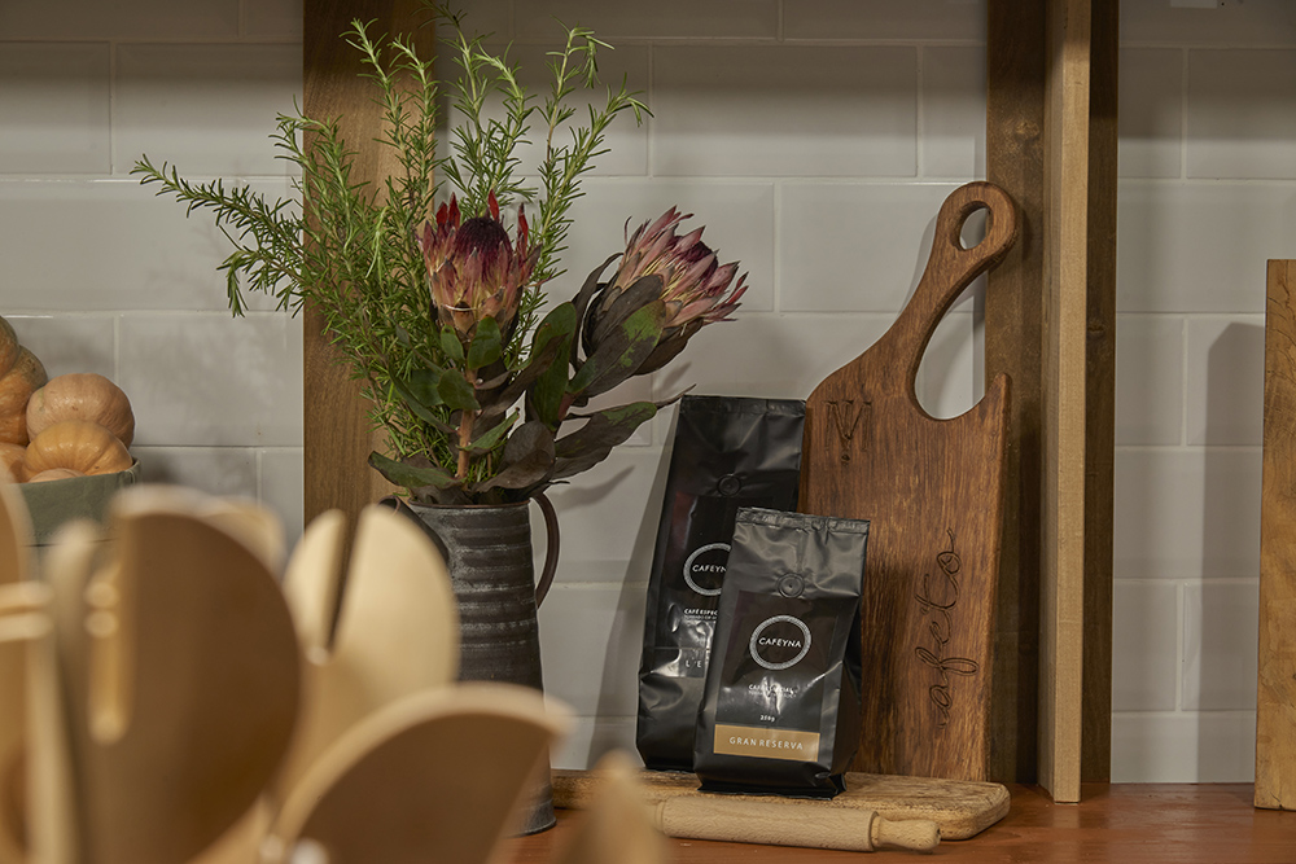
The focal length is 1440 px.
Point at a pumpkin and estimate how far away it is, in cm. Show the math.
Position in the image: (77, 450)
Endpoints: (27, 450), (130, 454)
Apparent span = sqrt((130 - 27)^2 + (454 - 450)^2) = 103 px
Actual span ≈ 6.7 cm
Distance from the camera = focal length * actual span / apparent span = 1440 * 6.7 / 103 = 93.7 cm
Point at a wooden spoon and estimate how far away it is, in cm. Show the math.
Position in the image: (368, 627)
Endpoints: (285, 798), (399, 516)
Apparent span = sqrt((399 - 285)^2 + (798 - 516)^2) = 304 px
Actual span ≈ 9.8 cm
Distance from the camera = focal length * actual span / apparent span = 1440 * 9.8 / 304 = 46.4 cm
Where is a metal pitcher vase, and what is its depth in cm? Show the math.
Position in the image: (497, 599)
Endpoints: (476, 505), (546, 827)
Apparent span = sqrt((546 - 476)^2 + (827 - 505)^2) = 330 px
Actual span ≈ 20.1 cm
Distance from the camera = focal length * actual span / apparent span = 1440 * 20.1 / 330 = 87.7 cm
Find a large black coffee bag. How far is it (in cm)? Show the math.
Position in the image: (699, 551)
Endpoints: (644, 763), (748, 398)
Apparent span = sqrt((748 - 644)^2 + (763 - 398)^2) = 380 px
Actual span ≈ 26.2 cm
Distance from the camera = focal length * actual span / apparent span = 1440 * 26.2 / 380 = 99.3 cm
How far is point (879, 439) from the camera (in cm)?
101.7
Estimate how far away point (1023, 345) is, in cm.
105.8
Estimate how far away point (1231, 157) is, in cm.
107.3
